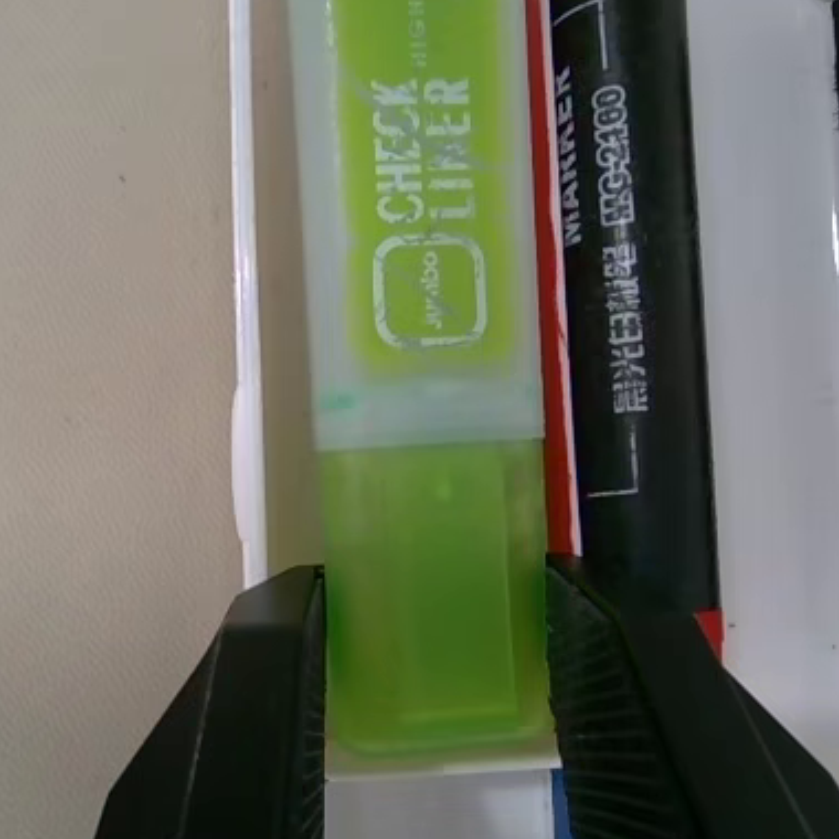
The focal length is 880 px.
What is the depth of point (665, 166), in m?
0.102
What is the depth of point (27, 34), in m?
0.118
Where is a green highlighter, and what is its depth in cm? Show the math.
Pixel: (409, 71)
Opposite edges: (312, 372), (537, 362)
Size in the image = √((537 − 312)² + (372 − 362)²) = 225 px
Real size ≈ 2.4 cm
Distance from the camera = focal length × real size / size in the image = 880 × 2.4 / 225 = 9.4 cm
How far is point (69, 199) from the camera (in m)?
0.116
